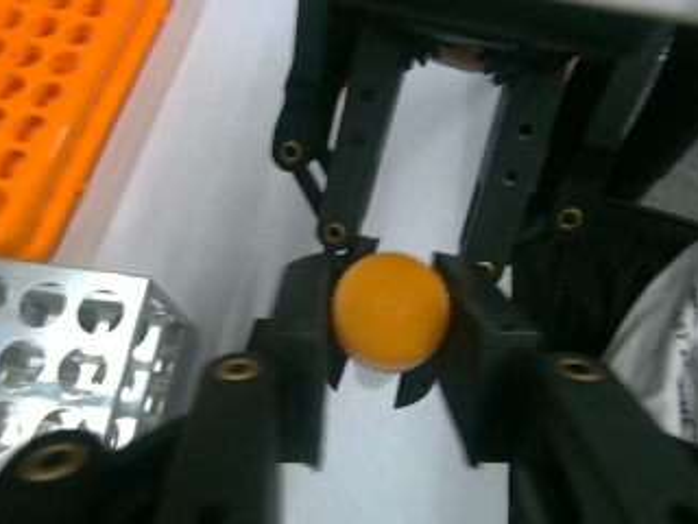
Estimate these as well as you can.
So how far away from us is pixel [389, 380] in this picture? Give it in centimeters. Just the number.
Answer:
25.7
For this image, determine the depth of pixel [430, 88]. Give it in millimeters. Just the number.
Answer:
331
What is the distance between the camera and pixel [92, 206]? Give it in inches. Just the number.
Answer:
11.0
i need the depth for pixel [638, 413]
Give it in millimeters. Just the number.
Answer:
62
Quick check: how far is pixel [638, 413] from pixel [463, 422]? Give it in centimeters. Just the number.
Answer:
2.8
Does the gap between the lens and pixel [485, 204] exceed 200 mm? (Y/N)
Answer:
N
